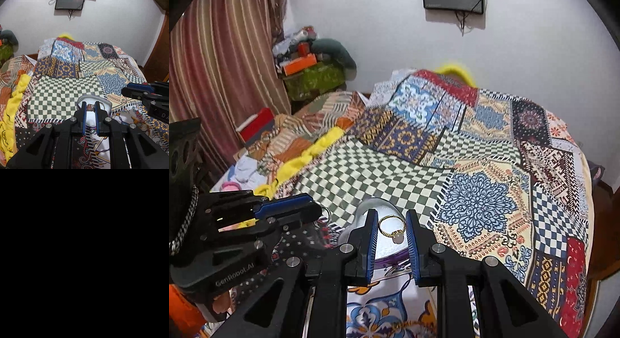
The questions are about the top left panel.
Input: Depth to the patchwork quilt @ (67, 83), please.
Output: 303mm
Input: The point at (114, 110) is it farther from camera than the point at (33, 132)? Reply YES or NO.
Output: YES
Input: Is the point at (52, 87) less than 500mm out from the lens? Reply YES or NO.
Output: YES
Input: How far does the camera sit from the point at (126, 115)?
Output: 193mm
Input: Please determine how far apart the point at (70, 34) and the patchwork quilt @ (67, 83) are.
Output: 1108mm
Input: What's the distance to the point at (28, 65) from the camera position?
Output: 637mm
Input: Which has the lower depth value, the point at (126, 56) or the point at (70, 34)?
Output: the point at (126, 56)
